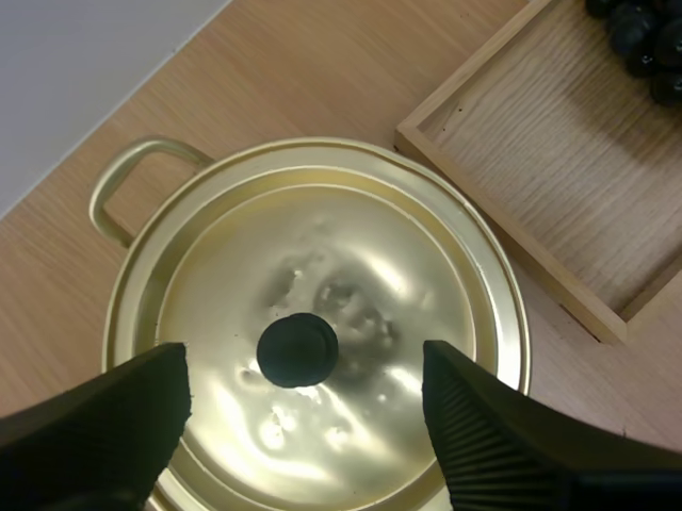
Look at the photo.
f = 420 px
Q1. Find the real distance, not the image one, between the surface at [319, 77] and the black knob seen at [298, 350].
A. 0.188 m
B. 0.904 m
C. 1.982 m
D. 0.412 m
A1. A

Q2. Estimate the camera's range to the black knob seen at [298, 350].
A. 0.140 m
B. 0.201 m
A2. A

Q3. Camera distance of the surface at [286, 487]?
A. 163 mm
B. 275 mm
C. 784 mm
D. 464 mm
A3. A

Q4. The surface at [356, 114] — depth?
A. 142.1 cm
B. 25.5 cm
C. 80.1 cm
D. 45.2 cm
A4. B

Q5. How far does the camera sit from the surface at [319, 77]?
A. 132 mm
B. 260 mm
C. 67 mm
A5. B

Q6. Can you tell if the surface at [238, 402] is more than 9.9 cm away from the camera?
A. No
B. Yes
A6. B

